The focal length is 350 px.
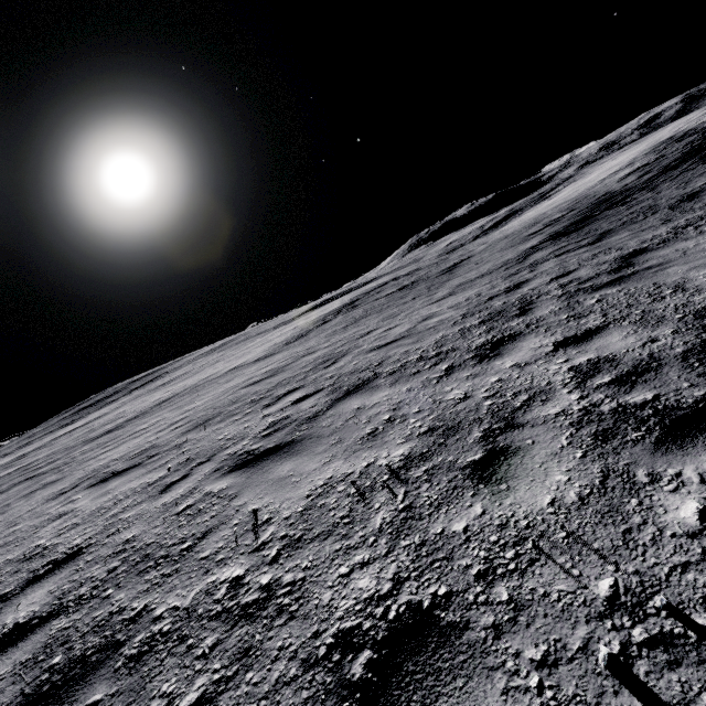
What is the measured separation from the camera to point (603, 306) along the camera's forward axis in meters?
4.62

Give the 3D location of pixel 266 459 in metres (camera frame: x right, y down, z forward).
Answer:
(-1.02, 1.26, 4.17)

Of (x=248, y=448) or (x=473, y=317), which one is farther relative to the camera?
(x=473, y=317)

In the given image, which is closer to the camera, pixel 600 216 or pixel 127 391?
pixel 600 216

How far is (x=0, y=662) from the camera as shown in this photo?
256 centimetres

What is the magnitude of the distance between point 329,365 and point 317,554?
5.88m

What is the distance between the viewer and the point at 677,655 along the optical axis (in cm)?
117

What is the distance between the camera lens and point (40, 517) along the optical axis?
5.91m

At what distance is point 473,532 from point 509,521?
201mm

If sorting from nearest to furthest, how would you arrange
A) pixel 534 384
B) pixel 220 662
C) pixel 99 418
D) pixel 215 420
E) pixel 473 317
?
pixel 220 662 → pixel 534 384 → pixel 473 317 → pixel 215 420 → pixel 99 418

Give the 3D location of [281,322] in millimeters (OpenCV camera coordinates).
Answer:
(-9152, -3902, 45406)

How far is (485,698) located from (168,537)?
10.0 ft

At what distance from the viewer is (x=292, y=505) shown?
9.73 feet

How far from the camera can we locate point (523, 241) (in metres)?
15.5

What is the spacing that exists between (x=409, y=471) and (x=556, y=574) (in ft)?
4.21

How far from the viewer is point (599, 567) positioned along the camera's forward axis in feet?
4.99

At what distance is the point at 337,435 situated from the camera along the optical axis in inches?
159

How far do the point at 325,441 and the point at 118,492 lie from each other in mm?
3747

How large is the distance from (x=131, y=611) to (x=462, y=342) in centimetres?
493

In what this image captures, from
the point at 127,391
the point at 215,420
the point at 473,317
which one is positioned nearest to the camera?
the point at 473,317

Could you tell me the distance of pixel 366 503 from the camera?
8.50ft

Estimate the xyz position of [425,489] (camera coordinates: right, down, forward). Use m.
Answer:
(0.51, 0.96, 2.48)

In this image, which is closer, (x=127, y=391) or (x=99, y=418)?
(x=99, y=418)
